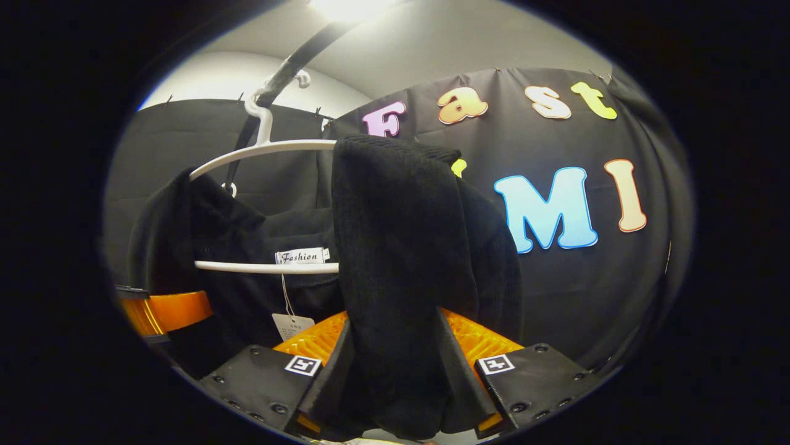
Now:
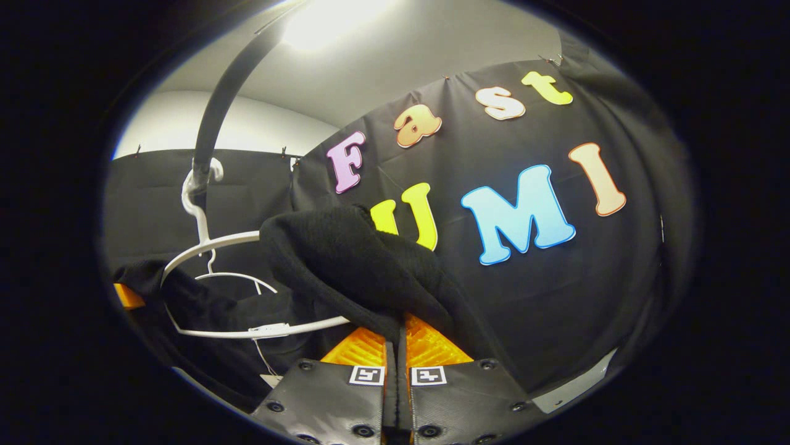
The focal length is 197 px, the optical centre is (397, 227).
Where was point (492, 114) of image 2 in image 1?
[538, 110]
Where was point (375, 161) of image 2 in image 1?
[412, 131]
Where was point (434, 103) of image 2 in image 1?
[482, 89]
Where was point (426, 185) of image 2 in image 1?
[462, 162]
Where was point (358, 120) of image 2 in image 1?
[400, 92]
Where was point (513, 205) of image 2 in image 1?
[545, 200]
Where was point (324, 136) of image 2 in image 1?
[361, 103]
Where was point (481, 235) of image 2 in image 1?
[508, 222]
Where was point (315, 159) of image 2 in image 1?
[349, 122]
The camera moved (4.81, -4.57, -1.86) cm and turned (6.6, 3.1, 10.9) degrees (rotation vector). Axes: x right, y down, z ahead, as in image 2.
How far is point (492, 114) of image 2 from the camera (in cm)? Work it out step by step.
Same point in image 1: (538, 110)
Lens distortion: too large to triangulate
Estimated depth ≈ 59.2 cm
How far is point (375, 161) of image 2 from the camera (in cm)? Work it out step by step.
Same point in image 1: (412, 131)
Lens distortion: too large to triangulate
Estimated depth ≈ 88.0 cm
